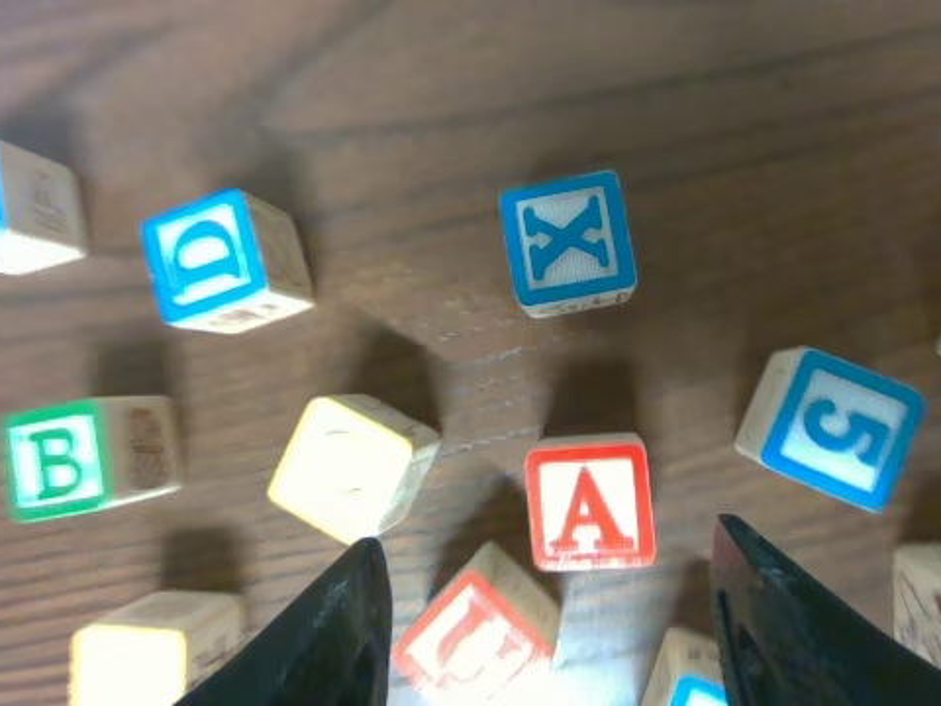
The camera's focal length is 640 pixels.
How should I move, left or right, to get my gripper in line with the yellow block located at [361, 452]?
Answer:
Left.
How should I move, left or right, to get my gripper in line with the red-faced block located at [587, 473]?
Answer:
Right.
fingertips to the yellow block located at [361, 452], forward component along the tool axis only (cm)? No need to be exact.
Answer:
About 6 cm.
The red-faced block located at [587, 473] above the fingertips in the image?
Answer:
Yes.
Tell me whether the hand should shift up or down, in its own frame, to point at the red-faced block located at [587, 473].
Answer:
Down.
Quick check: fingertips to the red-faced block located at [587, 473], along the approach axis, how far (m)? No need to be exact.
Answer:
About 0.06 m.
